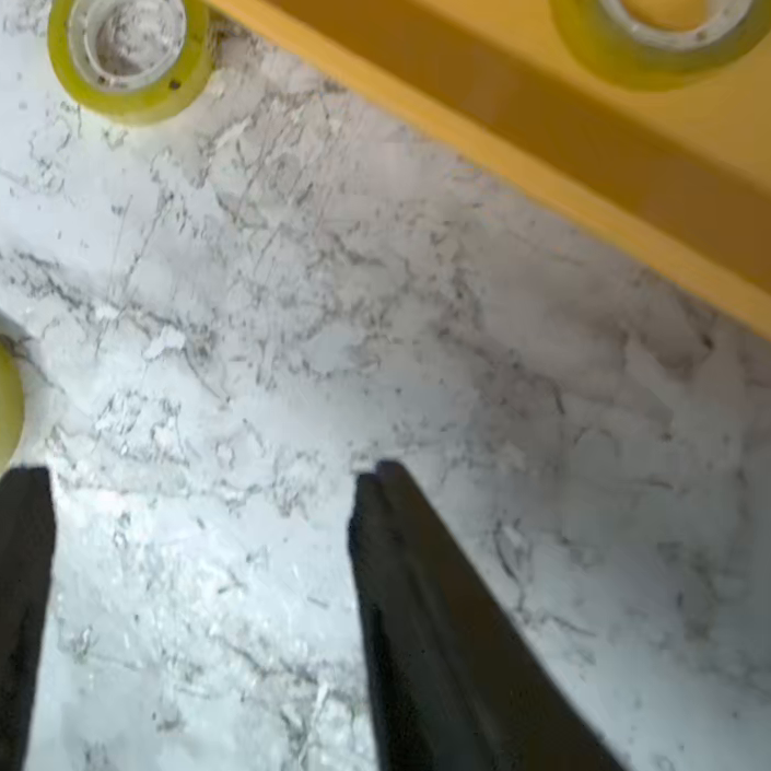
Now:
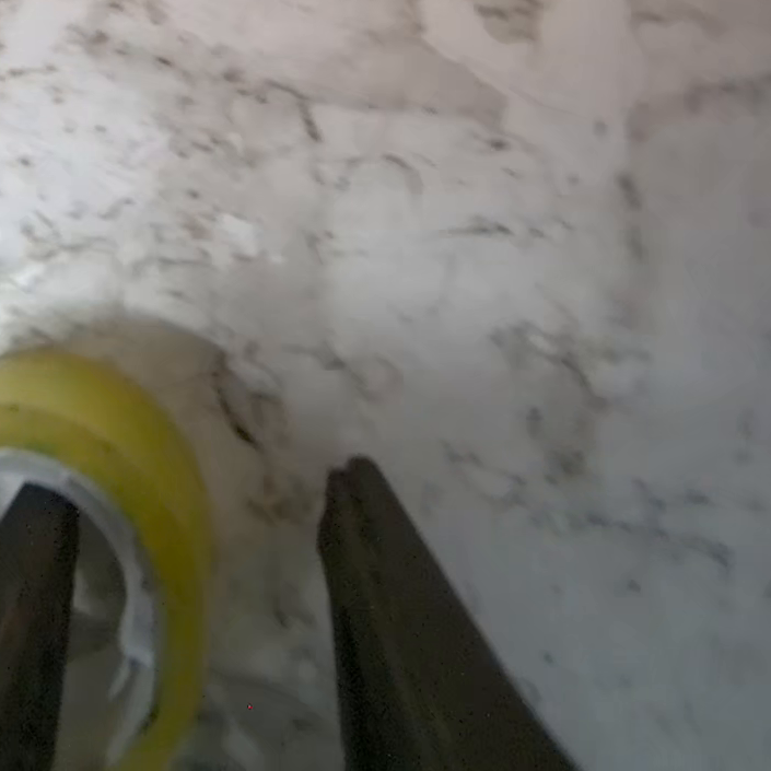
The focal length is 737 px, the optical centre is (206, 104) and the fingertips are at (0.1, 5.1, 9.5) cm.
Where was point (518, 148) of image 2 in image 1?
[678, 441]
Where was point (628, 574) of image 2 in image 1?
[732, 707]
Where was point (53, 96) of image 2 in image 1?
[416, 358]
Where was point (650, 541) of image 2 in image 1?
[745, 689]
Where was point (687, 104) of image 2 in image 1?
out of view
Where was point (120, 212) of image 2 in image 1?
[449, 429]
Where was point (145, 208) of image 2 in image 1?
[463, 430]
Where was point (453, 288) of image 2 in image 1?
[635, 512]
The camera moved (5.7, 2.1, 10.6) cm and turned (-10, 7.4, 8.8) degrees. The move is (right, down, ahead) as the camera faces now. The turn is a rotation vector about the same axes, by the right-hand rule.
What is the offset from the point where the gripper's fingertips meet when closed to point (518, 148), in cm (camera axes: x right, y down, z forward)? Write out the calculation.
In image 1: (678, 441)
Lens distortion: small, but non-square pixels can throw off triangulation
Estimated depth ≈ 9.8 cm
Right of the camera = (x - centre x) · depth / focal length = (518 - 206) · 9.8 / 737 = 4.1 cm
Down from the camera = (y - centre y) · depth / focal length = (148 - 104) · 9.8 / 737 = 0.6 cm
Offset = (right, down, depth) - fingertips = (4.1, 0.6, 9.8) - (0.1, 5.1, 9.5) = (4.0, -4.5, 0.3) cm
Would closing now pinch that exact spot? no
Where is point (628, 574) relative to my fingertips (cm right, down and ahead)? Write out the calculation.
In image 1: (732, 707)
Lens distortion: small, but non-square pixels can throw off triangulation
Estimated depth ≈ 9.5 cm
Right of the camera ≈ 5.5 cm
Down from the camera ≈ 5.7 cm
Offset = (right, down, depth) - fingertips = (5.5, 5.7, 9.5) - (0.1, 5.1, 9.5) = (5.4, 0.6, 0.0) cm
Would closing now pinch that exact spot? no
